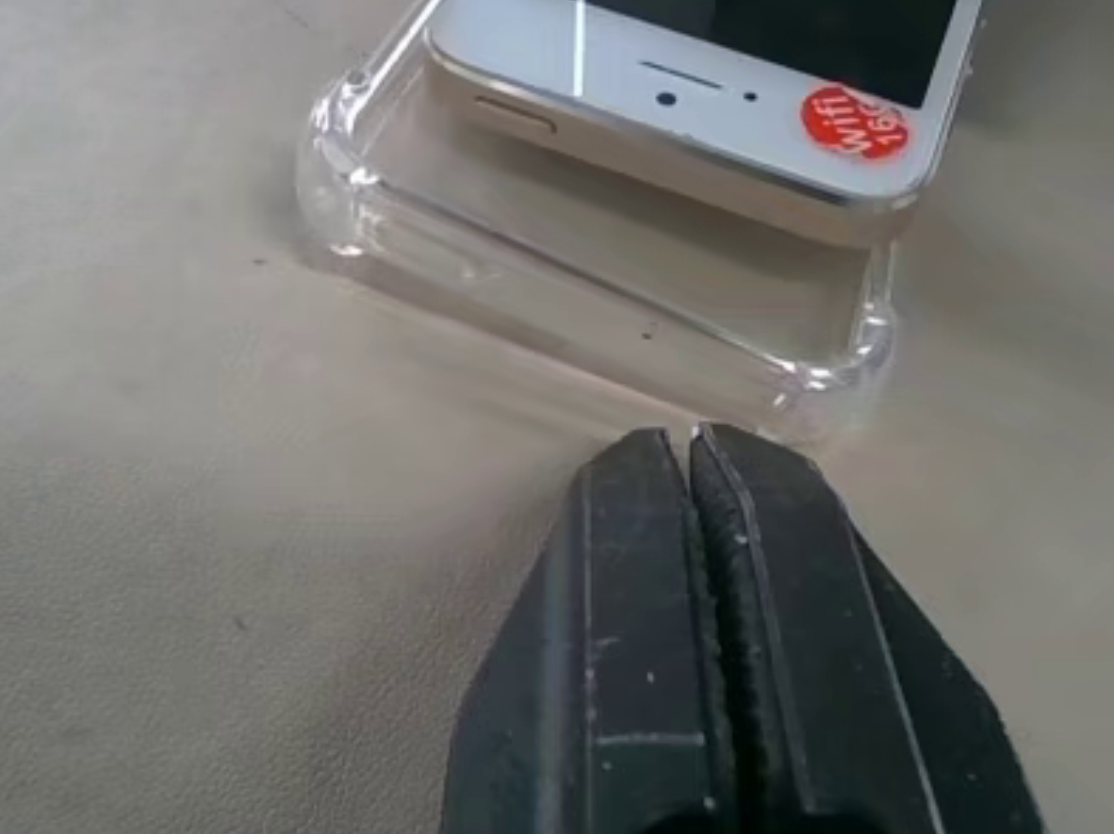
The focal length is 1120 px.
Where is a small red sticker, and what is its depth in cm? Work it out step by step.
Location: (852, 122)
Endpoints: (801, 107), (905, 142)
Apparent size = √((905 - 801)² + (142 - 107)²) = 110 px
Real size ≈ 1.1 cm
Distance from the camera = focal length × real size / apparent size = 1120 × 1.1 / 110 = 11.2 cm
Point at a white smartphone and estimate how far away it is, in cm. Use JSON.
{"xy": [728, 4], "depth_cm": 12.1}
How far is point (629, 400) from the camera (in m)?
0.111
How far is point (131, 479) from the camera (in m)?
0.097
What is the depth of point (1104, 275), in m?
0.129
